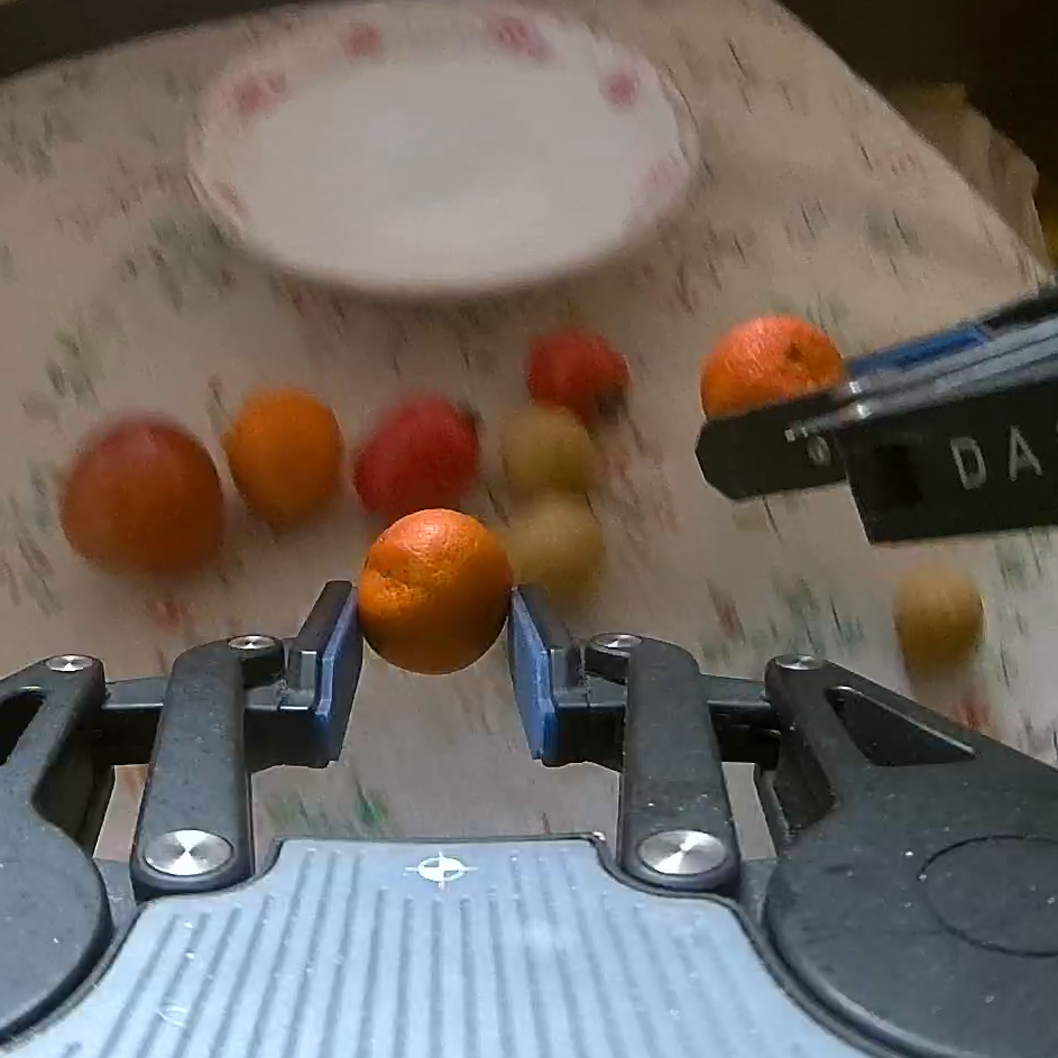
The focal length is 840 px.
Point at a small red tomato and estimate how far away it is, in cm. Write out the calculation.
Pixel: (420, 456)
Opposite edges: (353, 468), (478, 442)
Span in the image = sqrt((478 - 353)**2 + (468 - 442)**2) = 128 px
Physical span ~ 3.3 cm
Distance = focal length * physical span / span in the image = 840 * 3.3 / 128 = 21.7 cm
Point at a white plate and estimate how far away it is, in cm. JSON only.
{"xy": [463, 141], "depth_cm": 31.6}
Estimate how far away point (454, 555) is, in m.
0.14
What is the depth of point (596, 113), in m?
0.32
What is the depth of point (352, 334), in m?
0.27
